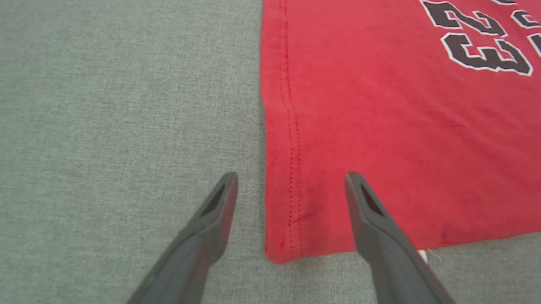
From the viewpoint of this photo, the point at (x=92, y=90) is 0.15 m away.
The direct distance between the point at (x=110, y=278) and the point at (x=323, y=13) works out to 0.21 m.
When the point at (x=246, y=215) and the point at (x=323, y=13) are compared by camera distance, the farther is the point at (x=323, y=13).
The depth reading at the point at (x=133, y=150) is 0.14 m.
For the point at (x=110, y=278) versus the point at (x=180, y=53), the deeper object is the point at (x=180, y=53).
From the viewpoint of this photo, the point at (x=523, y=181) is 0.15 m away.
